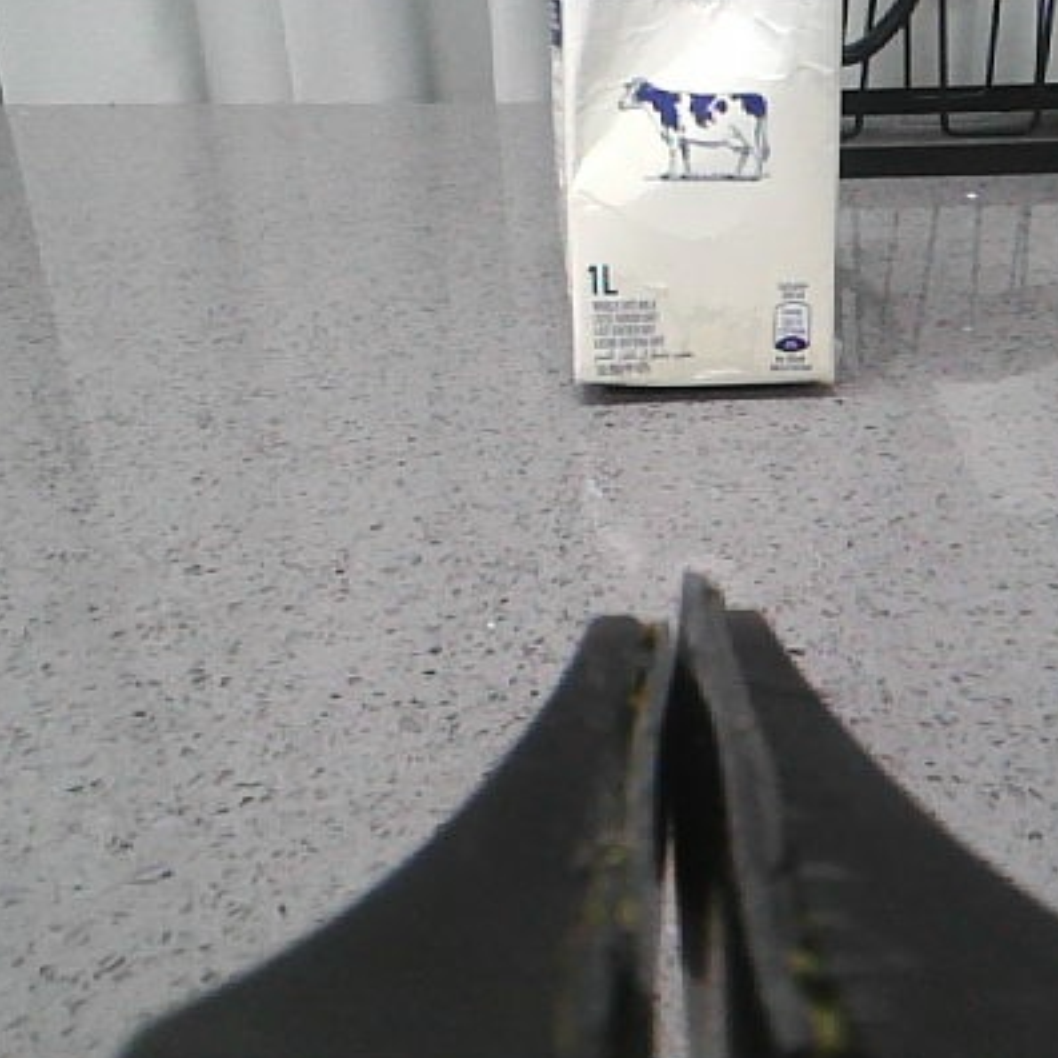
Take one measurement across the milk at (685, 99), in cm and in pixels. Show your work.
Physical span ≈ 7.3 cm
Edge pixels: (553, 98), (838, 102)
Span in pixels = sqrt((838 - 553)^2 + (102 - 98)^2) = 285 px
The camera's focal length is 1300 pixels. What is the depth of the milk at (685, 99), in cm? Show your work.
Depth = focal length * physical span / span in pixels = 1300 * 7.3 / 285 = 33.3 cm
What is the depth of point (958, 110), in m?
0.692
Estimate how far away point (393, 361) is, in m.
0.405
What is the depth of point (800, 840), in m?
0.078
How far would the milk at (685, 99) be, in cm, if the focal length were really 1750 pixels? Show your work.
Depth = focal length * physical span / span in pixels = 1750 * 7.3 / 285 = 44.8 cm
